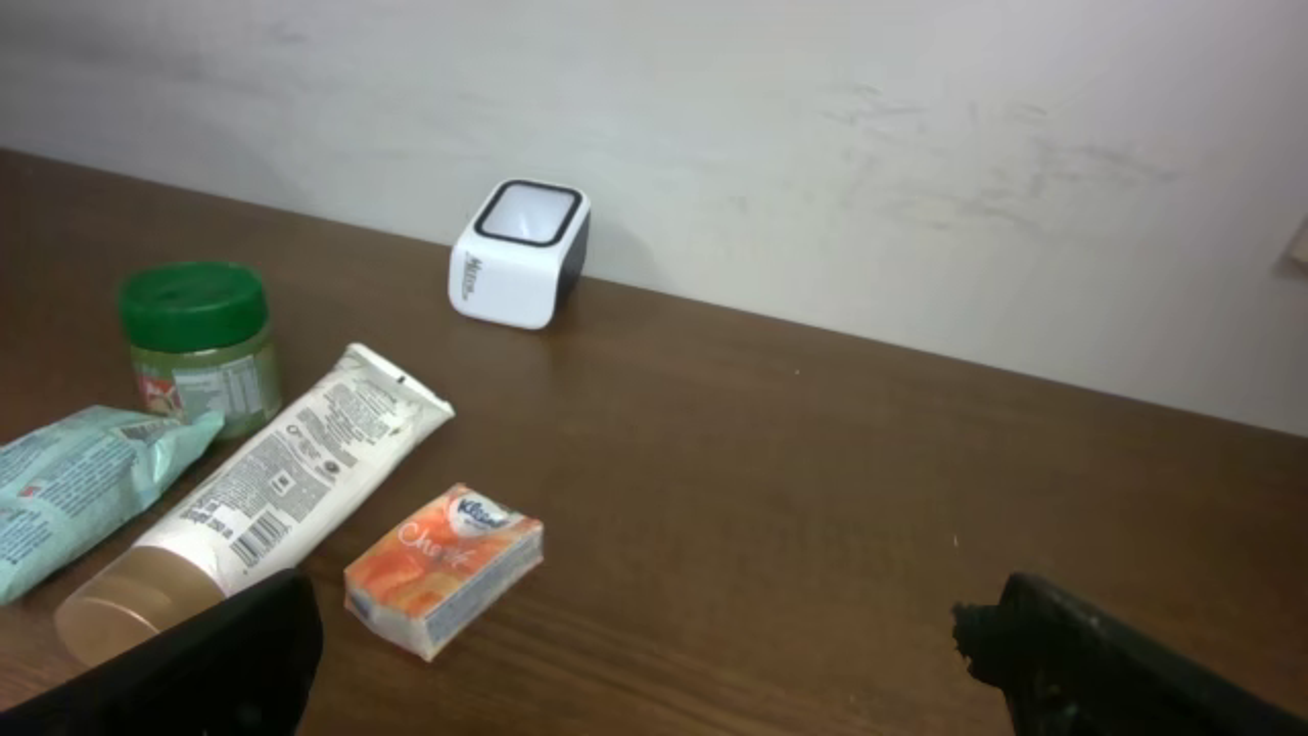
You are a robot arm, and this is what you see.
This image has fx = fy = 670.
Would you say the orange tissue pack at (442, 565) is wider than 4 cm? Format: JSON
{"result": true}
